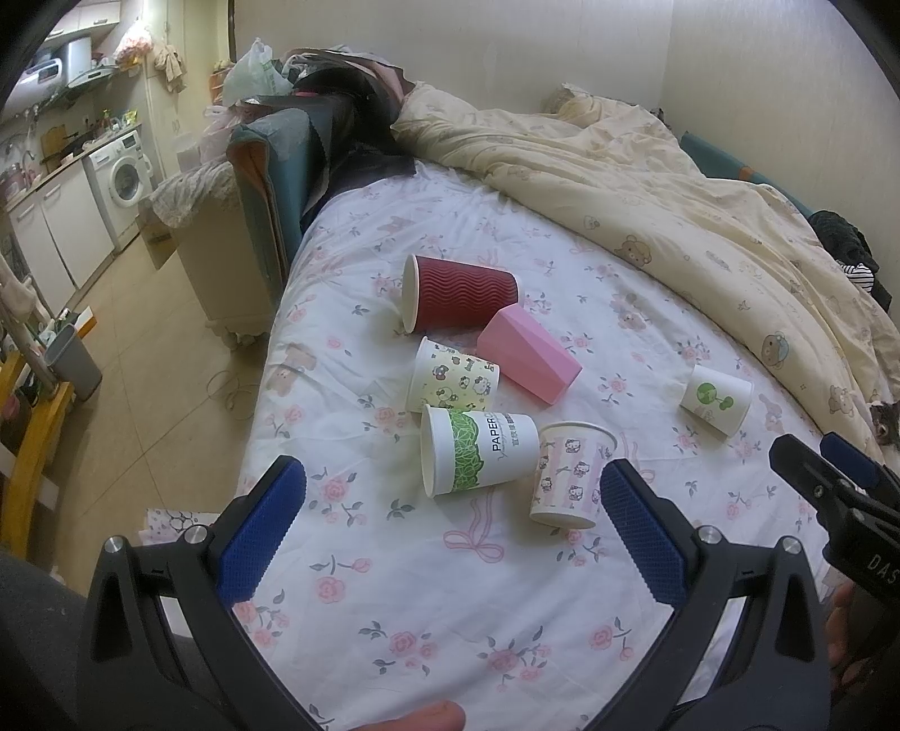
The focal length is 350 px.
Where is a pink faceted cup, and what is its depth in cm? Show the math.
Location: (529, 356)
Opposite edges: (489, 323), (570, 384)
Span in pixels = sqrt((570 - 489)**2 + (384 - 323)**2) = 101 px
True span ~ 9.5 cm
Depth = focal length * true span / span in pixels = 350 * 9.5 / 101 = 32.9 cm
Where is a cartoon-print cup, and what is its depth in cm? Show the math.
Location: (453, 383)
Opposite edges: (412, 373), (496, 390)
Span in pixels = sqrt((496 - 412)**2 + (390 - 373)**2) = 86 px
True span ~ 6.9 cm
Depth = focal length * true span / span in pixels = 350 * 6.9 / 86 = 28.1 cm
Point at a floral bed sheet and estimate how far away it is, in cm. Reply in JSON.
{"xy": [450, 591], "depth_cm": 20.7}
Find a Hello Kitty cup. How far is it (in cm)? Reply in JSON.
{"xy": [571, 475], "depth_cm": 22.6}
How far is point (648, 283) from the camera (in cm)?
48.5
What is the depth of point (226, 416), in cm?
80.5
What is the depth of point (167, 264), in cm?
131.2
